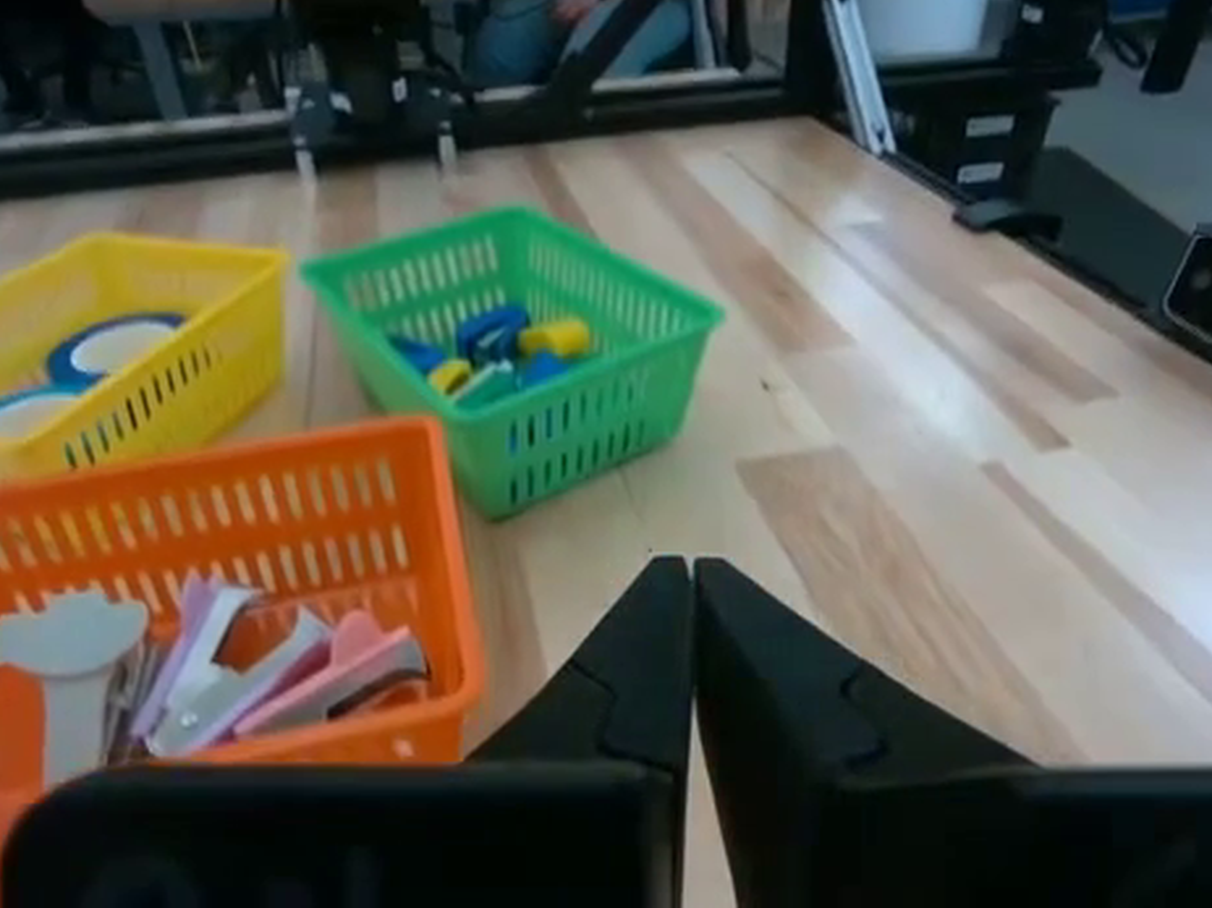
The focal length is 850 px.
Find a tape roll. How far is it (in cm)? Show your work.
Pixel: (100, 349)
Endpoints: (51, 378), (164, 312)
Size in pixels = √((164 − 51)² + (378 − 312)²) = 131 px
True size ≈ 5.7 cm
Depth = focal length × true size / size in pixels = 850 × 5.7 / 131 = 37.0 cm
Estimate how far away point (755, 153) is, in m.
0.645
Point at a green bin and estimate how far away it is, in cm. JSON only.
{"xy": [409, 283], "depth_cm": 38.6}
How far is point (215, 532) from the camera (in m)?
0.257
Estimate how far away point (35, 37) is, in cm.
318.9
